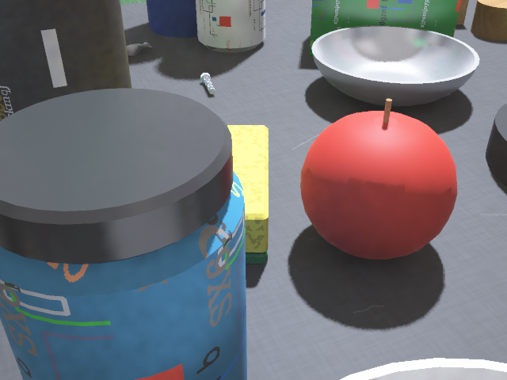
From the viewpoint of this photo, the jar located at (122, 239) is 0.12 metres away.
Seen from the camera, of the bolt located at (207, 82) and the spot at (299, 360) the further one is the bolt located at (207, 82).
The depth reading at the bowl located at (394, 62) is 0.45 metres.
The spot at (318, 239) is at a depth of 0.27 metres.
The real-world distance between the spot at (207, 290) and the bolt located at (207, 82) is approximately 0.30 metres.
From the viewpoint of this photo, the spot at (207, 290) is 0.14 metres away.
